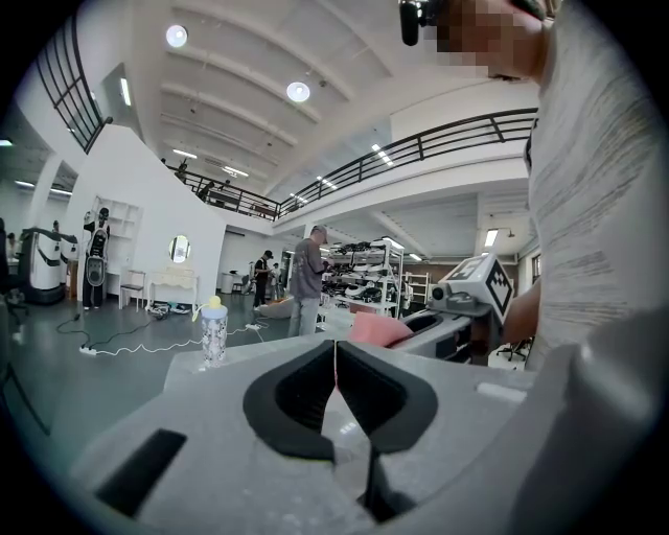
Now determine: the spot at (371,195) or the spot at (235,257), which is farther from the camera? the spot at (235,257)
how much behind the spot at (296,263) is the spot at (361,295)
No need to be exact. 0.9 meters
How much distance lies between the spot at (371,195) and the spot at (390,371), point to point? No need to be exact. 2.8 meters
